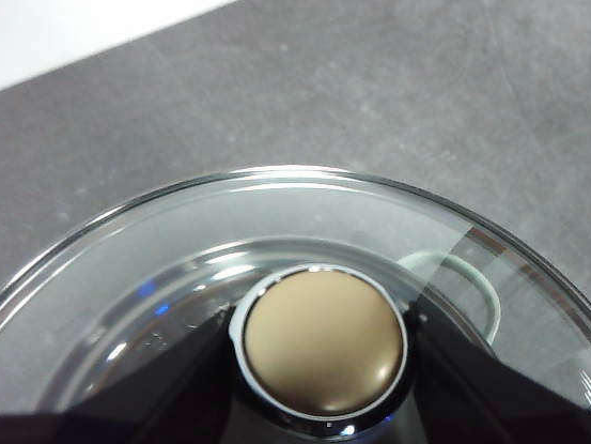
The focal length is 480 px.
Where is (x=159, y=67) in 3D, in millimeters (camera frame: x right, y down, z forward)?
(-165, -188, 605)

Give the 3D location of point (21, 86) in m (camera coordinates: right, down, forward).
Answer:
(-0.322, -0.160, 0.592)

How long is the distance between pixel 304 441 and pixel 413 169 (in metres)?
0.430

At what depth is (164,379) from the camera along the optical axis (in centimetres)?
9.2

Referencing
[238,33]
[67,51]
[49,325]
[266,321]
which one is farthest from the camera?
[238,33]

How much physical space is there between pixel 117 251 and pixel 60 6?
49.2 centimetres

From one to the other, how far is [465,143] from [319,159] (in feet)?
0.524

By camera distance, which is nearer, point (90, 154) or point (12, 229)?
point (12, 229)

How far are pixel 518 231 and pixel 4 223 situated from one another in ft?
1.598

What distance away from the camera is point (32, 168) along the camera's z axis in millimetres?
517

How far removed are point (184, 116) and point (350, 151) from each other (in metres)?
0.192

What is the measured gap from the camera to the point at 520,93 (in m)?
0.558

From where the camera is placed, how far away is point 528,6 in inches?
25.97

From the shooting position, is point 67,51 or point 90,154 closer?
point 90,154

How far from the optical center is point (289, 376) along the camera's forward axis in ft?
0.323

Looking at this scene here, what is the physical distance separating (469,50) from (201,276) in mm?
553

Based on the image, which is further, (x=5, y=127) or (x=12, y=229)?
(x=5, y=127)

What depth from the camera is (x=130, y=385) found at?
9.0cm

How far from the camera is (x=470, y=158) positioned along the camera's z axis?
19.82 inches

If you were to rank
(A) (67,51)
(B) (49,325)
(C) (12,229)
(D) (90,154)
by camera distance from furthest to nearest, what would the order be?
(A) (67,51)
(D) (90,154)
(C) (12,229)
(B) (49,325)

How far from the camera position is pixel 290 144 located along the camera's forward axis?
52.5 centimetres

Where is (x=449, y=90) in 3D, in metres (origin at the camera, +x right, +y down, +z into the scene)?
(0.182, -0.155, 0.566)

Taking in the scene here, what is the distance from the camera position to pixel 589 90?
55.7 centimetres
